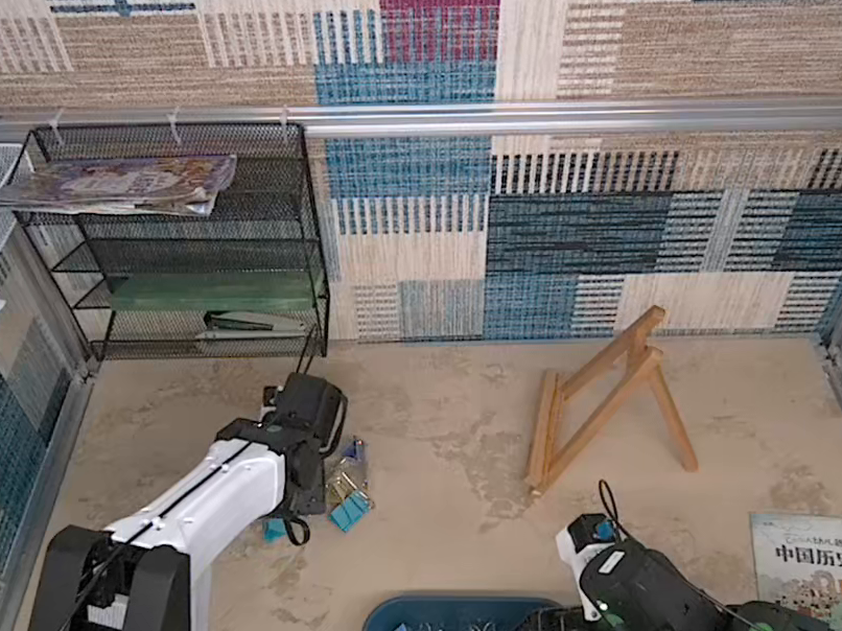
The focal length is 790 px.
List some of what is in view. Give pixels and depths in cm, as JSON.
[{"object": "wooden easel stand", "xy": [567, 415], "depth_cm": 109.4}, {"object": "black wire mesh shelf", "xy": [163, 246], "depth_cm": 112.3}]
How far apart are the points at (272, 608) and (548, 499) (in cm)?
38.1
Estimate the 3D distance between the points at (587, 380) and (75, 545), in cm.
72.4
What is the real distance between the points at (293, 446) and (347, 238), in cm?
50.4
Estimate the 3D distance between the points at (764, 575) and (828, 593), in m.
0.075
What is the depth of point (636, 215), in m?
1.101
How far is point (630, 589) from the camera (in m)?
0.575
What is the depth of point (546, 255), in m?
1.149
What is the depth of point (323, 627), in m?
0.939
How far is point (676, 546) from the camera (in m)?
1.002
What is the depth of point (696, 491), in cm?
106.1
